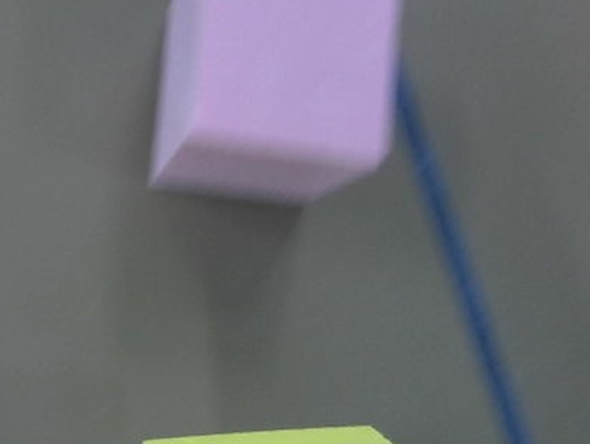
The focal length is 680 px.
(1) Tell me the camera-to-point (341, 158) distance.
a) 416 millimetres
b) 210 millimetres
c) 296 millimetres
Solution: b
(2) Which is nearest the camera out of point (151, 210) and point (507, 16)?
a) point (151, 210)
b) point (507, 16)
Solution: a
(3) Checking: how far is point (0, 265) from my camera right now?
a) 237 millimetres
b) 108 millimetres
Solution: a
